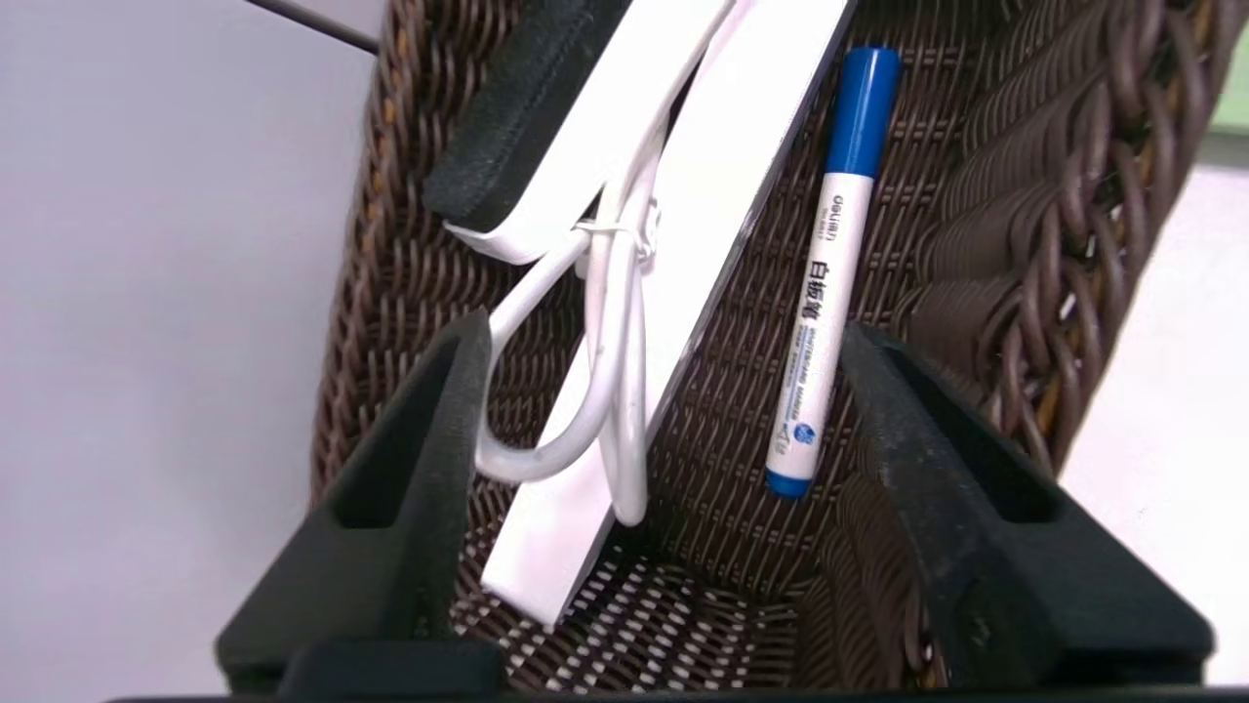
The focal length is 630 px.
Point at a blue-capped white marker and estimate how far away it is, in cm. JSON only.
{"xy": [825, 323], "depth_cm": 21.7}
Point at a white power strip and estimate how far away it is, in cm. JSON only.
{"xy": [723, 194], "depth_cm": 17.6}
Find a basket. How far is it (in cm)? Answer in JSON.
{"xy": [1025, 194], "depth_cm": 13.0}
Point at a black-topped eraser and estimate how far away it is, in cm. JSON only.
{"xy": [547, 127], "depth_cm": 17.2}
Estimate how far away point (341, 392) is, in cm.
20.9
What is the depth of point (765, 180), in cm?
17.7
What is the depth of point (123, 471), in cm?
17.2
